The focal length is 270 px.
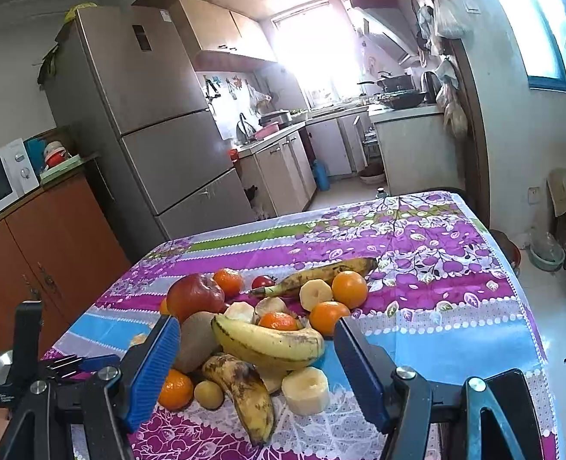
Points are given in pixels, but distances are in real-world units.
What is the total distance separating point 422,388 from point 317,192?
276.4cm

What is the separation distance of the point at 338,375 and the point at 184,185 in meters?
1.025

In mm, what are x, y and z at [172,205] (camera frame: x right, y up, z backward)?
(-439, 103, -999)

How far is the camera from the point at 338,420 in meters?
0.159

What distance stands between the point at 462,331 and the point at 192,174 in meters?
1.120

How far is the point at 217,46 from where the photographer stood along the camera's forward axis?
170.8 cm

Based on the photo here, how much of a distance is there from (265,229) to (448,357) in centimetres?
43.4

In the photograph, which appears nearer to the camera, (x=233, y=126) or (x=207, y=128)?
(x=207, y=128)

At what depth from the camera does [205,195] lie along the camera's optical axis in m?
1.157

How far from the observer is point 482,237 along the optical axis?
0.939 feet

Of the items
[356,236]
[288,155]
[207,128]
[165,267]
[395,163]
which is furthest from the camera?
[288,155]

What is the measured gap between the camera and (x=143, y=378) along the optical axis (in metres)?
0.069

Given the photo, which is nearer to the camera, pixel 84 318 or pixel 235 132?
pixel 84 318

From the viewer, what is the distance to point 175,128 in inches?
40.38

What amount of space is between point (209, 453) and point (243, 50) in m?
2.695

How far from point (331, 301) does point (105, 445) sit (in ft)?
0.820

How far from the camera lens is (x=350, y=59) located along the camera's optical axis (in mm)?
2574

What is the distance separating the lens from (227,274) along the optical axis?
14.04 inches

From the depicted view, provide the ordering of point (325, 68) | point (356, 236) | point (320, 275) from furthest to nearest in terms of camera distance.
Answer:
point (325, 68) > point (356, 236) > point (320, 275)

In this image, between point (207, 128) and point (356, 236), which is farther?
point (207, 128)

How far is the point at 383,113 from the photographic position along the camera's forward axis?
128.7 cm

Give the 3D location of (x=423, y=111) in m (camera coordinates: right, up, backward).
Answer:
(0.763, 0.643, -1.180)

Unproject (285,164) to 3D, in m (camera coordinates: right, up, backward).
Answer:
(0.024, 0.521, -2.076)
